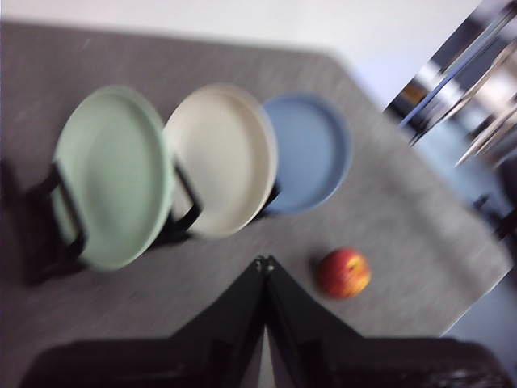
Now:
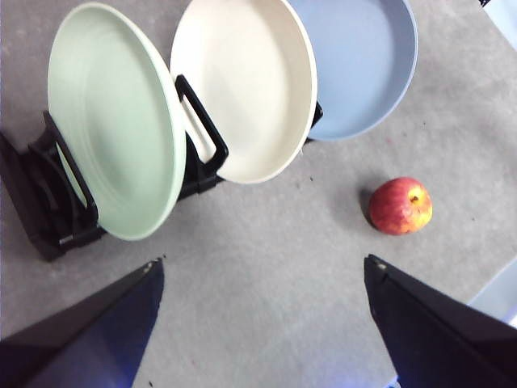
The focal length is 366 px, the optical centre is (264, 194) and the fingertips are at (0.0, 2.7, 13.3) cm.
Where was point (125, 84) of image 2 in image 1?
[127, 149]
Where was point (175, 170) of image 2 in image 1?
[163, 207]
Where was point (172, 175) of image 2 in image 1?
[159, 211]
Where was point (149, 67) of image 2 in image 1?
[150, 137]
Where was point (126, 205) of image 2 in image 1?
[110, 242]
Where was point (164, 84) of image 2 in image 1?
[163, 148]
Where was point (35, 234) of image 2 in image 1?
[23, 260]
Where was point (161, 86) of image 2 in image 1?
[159, 149]
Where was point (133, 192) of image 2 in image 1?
[119, 231]
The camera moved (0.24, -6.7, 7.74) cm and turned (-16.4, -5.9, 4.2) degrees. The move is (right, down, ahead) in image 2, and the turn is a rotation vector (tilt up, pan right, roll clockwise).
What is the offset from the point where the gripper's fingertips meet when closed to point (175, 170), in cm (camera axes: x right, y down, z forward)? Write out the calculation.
Match in image 1: (163, 207)
Lens distortion: small
With the camera's turn undone = (163, 207) rotated by (16.4, 5.9, -4.2) degrees = (198, 107)
Parallax in y = 107 − 170 = -63 px
Pixels from centre = 107 − 194 = -87 px
Depth = (focal length × move down − pixels from centre × move ahead) / parallax = (366 × (-6.7) − (-87) × 7.74) / (-63) = (-2452.2 − (-673.38)) / (-63) = -1778.82 / (-63) = 28.2 cm
Right of the camera = (x − centre x) × depth / focal length = (175 − 264) × 28.2 / 366 = -6.9 cm
Down from the camera = (y − centre y) × depth / focal length = (170 − 194) × 28.2 / 366 = -1.8 cm
From the fingertips = (right, down, depth) − fingertips = (-6.9, -1.8, 28.2) − (0.0, 2.7, 13.3) = (-6.9, -4.5, 14.9) cm
Between the fingers? no
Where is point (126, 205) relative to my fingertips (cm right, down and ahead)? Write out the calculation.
Match in image 1: (110, 242)
Lens distortion: small
With the camera's turn undone = (110, 242) rotated by (16.4, 5.9, -4.2) degrees = (153, 146)
Parallax in y = 146 − 205 = -59 px
Pixels from centre = 146 − 194 = -48 px
Depth = (focal length × move down − pixels from centre × move ahead) / parallax = (366 × (-6.7) − (-48) × 7.74) / (-59) = (-2452.2 − (-371.52)) / (-59) = -2080.68 / (-59) = 35.3 cm
Right of the camera = (x − centre x) × depth / focal length = (126 − 264) × 35.3 / 366 = -13.3 cm
Down from the camera = (y − centre y) × depth / focal length = (205 − 194) × 35.3 / 366 = 1.1 cm
From the fingertips = (right, down, depth) − fingertips = (-13.3, 1.1, 35.3) − (0.0, 2.7, 13.3) = (-13.3, -1.6, 22.0) cm
Between the fingers? no
